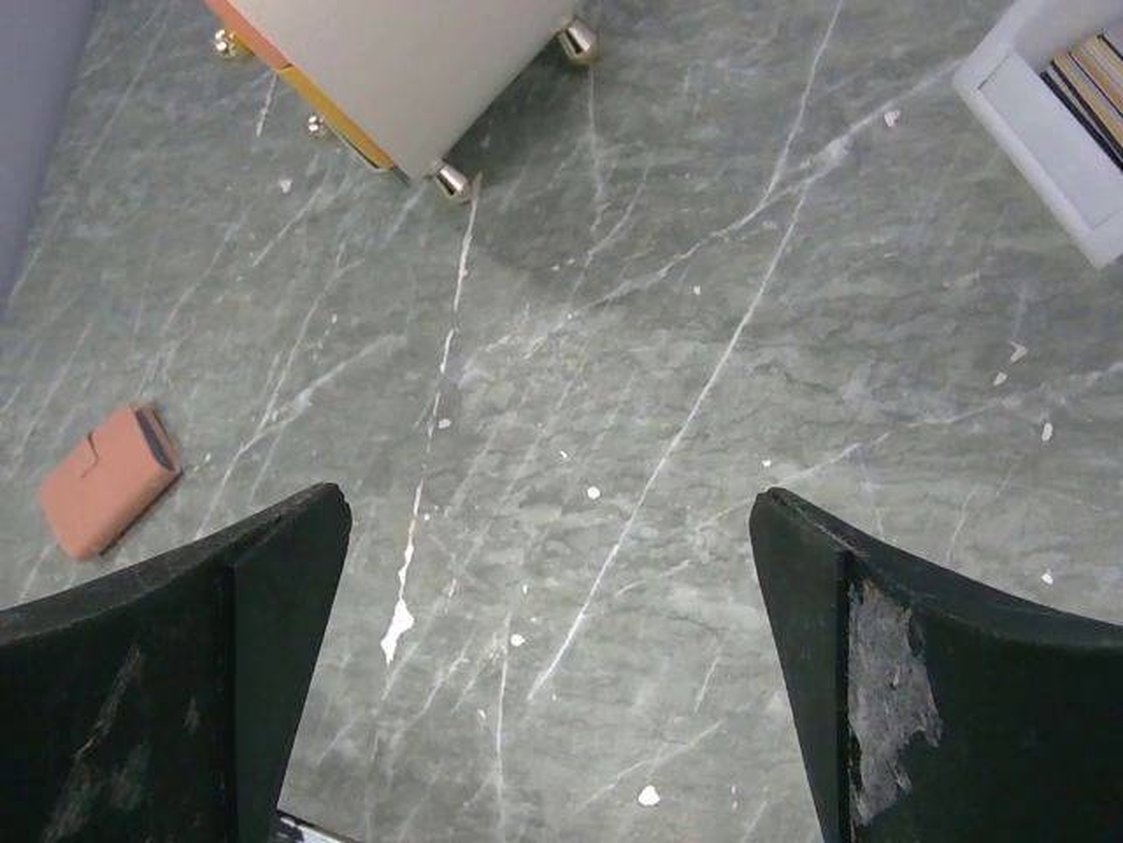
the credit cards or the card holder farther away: the card holder
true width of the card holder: 11cm
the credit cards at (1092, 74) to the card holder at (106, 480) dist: 67cm
